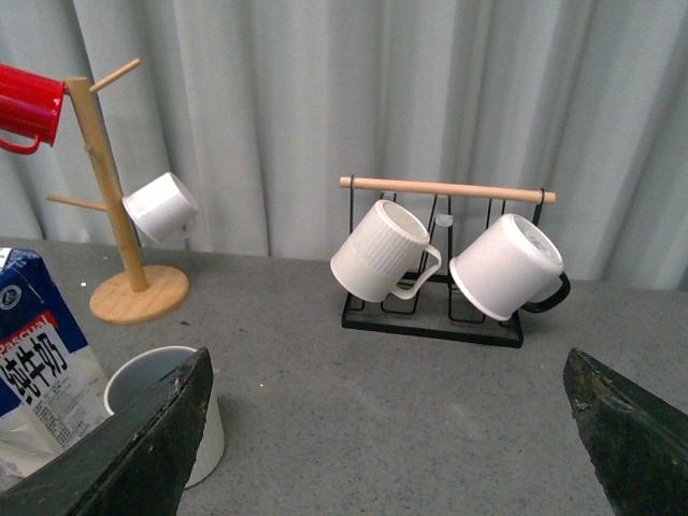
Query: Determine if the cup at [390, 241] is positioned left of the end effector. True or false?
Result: False
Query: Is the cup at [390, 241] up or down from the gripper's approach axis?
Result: You'd move down.
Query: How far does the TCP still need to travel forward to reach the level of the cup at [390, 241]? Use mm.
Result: It's 337 mm.
